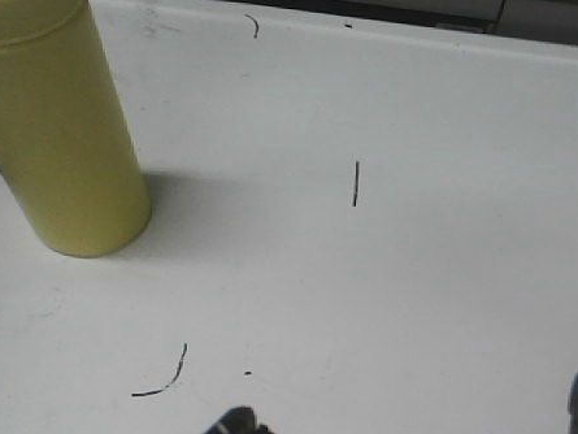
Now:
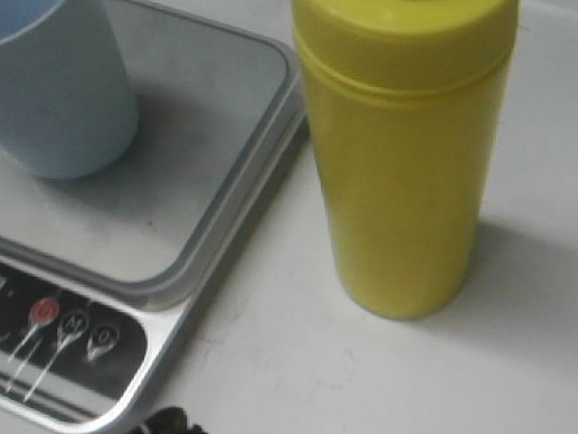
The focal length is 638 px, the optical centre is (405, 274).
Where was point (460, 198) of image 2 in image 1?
[93, 129]
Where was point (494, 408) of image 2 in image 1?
[184, 300]
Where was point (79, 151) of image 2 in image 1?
out of view
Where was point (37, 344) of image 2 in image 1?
out of view
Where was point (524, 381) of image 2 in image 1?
[206, 277]
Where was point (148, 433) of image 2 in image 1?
on the gripper
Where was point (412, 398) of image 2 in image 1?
[116, 307]
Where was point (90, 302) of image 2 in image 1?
out of view
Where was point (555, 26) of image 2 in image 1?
[204, 26]
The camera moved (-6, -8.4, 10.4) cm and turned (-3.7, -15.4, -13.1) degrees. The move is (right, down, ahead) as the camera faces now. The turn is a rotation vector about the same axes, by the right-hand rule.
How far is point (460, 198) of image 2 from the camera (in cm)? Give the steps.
Match in image 1: (93, 129)
Lens distortion: small
Corrected for the turn = (93, 129) rotated by (3.7, 15.4, 13.1) degrees = (321, 54)
Shift in y = 54 - 198 = -144 px
Pixels from centre = 54 - 274 = -220 px
Depth = (focal length · move down - pixels from centre · move ahead) / shift = (638 · (-8.4) - (-220) · 10.4) / (-144) = (-5359.2 - (-2288)) / (-144) = -3071.2 / (-144) = 21.3 cm
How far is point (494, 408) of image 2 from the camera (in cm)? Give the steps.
Match in image 1: (184, 300)
Lens distortion: small
Corrected for the turn = (184, 300) rotated by (3.7, 15.4, 13.1) degrees = (367, 229)
Shift in y = 229 - 408 = -179 px
Pixels from centre = 229 - 274 = -45 px
Depth = (focal length · move down - pixels from centre · move ahead) / shift = (638 · (-8.4) - (-45) · 10.4) / (-179) = (-5359.2 - (-468)) / (-179) = -4891.2 / (-179) = 27.3 cm
